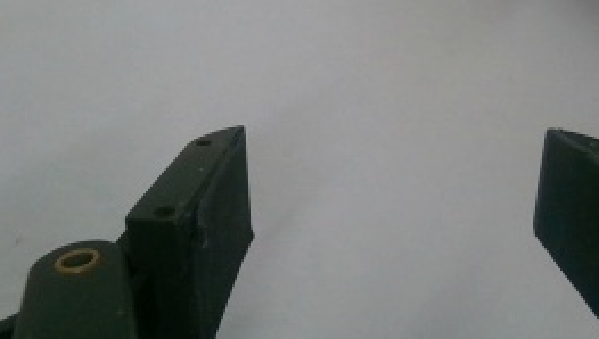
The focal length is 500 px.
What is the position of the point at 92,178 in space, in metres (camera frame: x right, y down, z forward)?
(-0.061, 0.003, 0.152)

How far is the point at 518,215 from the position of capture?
20.6cm

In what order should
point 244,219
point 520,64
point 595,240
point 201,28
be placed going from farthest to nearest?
point 520,64 > point 201,28 > point 244,219 > point 595,240

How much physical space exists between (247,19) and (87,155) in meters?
0.08

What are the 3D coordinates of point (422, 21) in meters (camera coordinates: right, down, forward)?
(0.061, -0.073, 0.238)

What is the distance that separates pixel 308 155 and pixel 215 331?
104 mm

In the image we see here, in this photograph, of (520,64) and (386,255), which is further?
(520,64)

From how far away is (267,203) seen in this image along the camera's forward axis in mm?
168

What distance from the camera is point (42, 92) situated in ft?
0.52

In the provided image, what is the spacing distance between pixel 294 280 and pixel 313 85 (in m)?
0.08

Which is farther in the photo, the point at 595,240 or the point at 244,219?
the point at 244,219

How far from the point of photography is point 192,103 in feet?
0.57

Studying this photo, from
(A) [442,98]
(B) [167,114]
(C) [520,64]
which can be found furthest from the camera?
(C) [520,64]

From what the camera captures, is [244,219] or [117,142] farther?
[117,142]

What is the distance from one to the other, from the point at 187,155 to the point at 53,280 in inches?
1.29

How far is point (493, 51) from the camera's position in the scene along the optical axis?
24.9 centimetres

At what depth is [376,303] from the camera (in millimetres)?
166

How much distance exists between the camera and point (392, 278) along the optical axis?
172 millimetres

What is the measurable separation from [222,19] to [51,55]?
6.2 cm

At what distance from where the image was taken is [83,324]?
0.06m

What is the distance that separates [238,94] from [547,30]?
0.20 meters

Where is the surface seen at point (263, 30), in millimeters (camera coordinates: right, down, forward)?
(-14, -56, 200)

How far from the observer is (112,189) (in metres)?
0.15
